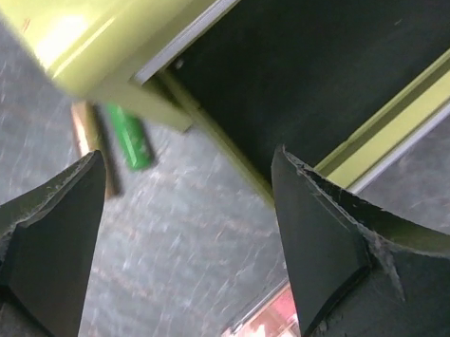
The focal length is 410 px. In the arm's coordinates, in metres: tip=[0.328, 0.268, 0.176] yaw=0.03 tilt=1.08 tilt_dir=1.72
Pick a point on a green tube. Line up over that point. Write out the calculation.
Green tube: at (128, 131)
Going straight down, the gripper lands at: (236, 176)
Error right in the image ≈ -0.081 m
Error up in the image ≈ 0.034 m
Image right, in the arm's axes = (cos(yaw), sin(yaw)) = (cos(0.03), sin(0.03)) = (1.000, 0.030)
Image up, in the arm's axes = (-sin(yaw), cos(yaw)) = (-0.030, 1.000)
Move = error right × image right + error up × image up = -0.081 × (1.000, 0.030) + 0.034 × (-0.030, 1.000) = (-0.082, 0.032) m
New position = tip + move = (0.328, 0.268) + (-0.082, 0.032) = (0.246, 0.300) m
Distance to move = √((-0.082)² + 0.032²) = 0.088 m
Lined up to begin with (within 0.02 m)? 0.088 ≥ 0.02, so no
